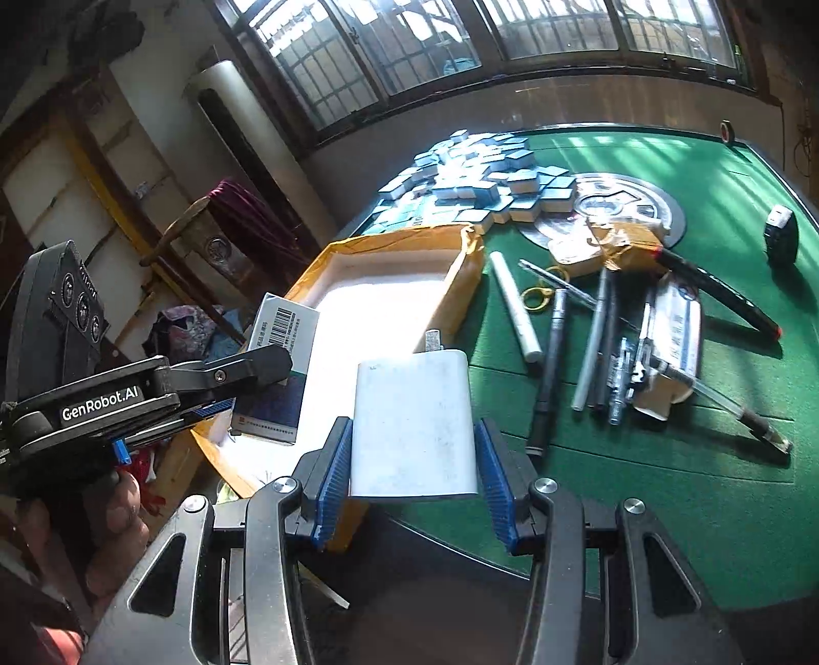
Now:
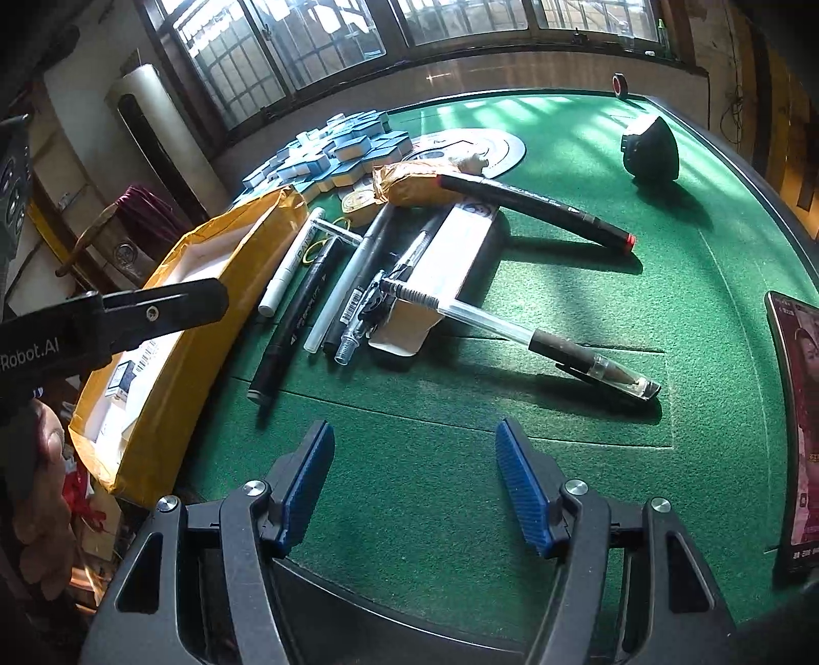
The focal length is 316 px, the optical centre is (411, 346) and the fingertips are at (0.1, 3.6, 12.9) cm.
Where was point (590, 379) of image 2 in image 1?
[764, 440]
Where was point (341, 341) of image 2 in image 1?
[612, 405]
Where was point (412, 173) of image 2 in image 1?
[634, 242]
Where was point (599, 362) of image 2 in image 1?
[770, 429]
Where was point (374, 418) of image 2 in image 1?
[645, 469]
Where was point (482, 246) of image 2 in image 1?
[699, 329]
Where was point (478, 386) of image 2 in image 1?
[706, 444]
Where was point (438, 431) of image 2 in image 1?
[688, 478]
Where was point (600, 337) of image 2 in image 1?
[765, 409]
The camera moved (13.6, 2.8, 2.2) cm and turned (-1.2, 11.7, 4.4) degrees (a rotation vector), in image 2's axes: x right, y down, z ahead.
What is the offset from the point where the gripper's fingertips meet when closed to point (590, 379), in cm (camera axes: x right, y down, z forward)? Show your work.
In image 1: (764, 440)
Lens distortion: too large to triangulate
Depth ≈ 11.9 cm
Right of the camera ≈ 7.7 cm
Down from the camera ≈ 1.4 cm
From the fingertips = (right, down, depth) - fingertips = (7.7, 1.4, 11.9) - (0.1, 3.6, 12.9) = (7.6, -2.2, -1.0) cm
Is that point where the fingertips would close? no
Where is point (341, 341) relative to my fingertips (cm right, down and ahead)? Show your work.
In image 1: (612, 405)
Lens distortion: too large to triangulate
Depth ≈ 17.8 cm
Right of the camera = (x - centre x) · depth / focal length = (341 - 411) · 17.8 / 316 = -3.9 cm
Down from the camera = (y - centre y) · depth / focal length = (341 - 346) · 17.8 / 316 = -0.3 cm
From the fingertips = (right, down, depth) - fingertips = (-3.9, -0.3, 17.8) - (0.1, 3.6, 12.9) = (-4.0, -3.9, 4.9) cm
Is that point where the fingertips would close? no
